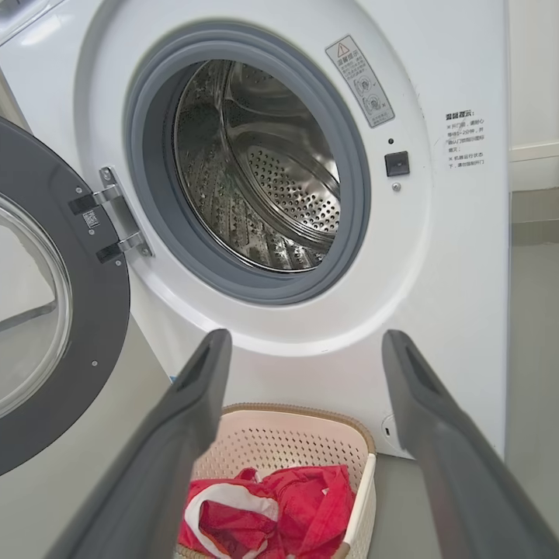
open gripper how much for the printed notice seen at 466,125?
About 2.9 cm, judging by the image.
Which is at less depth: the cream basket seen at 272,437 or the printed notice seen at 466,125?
The printed notice, it seems.
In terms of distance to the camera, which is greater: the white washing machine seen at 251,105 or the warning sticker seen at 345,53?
The white washing machine is deeper.
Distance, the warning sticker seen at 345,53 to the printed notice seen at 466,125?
I'd say 11.9 cm.
